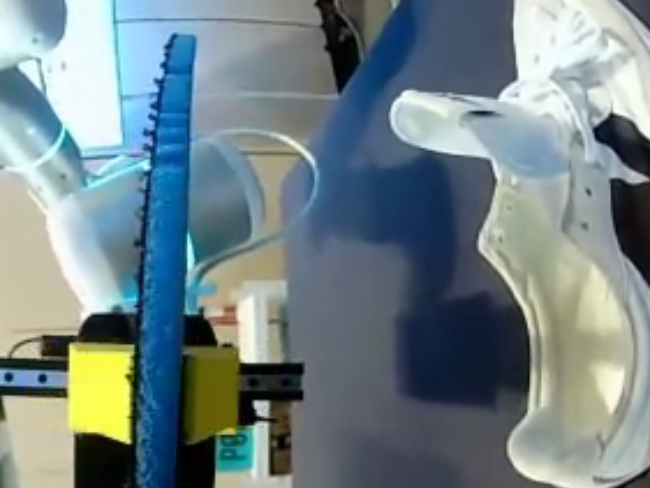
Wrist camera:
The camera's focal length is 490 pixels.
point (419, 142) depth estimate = 9.4 in
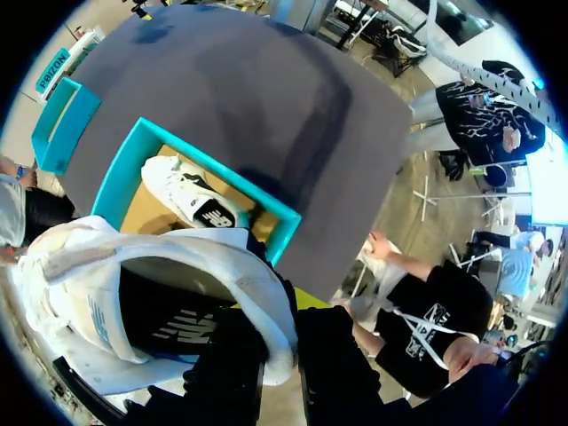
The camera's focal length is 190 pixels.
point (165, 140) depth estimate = 12.5 in
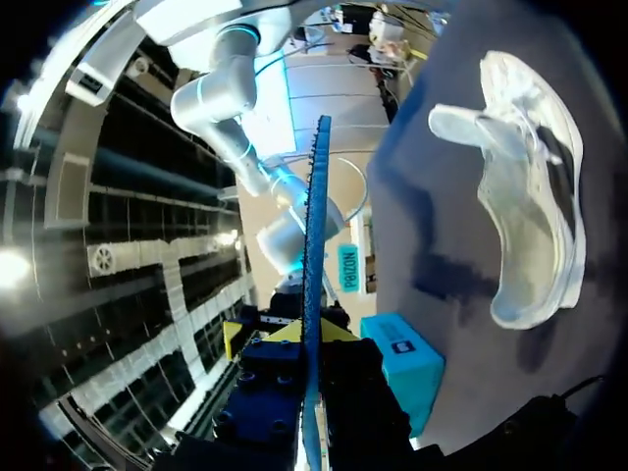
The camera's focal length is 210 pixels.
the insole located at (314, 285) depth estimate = 3.5 in
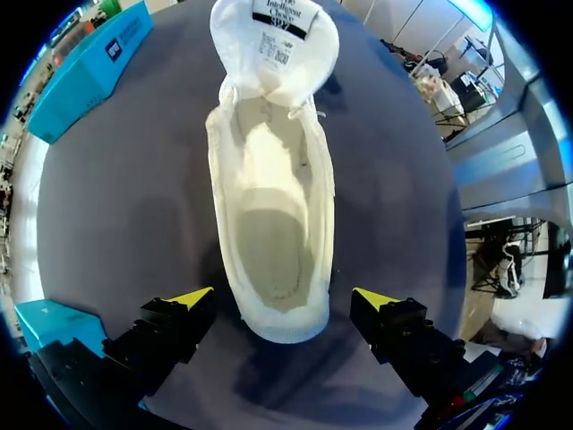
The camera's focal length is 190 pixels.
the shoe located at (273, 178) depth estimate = 7.5 in
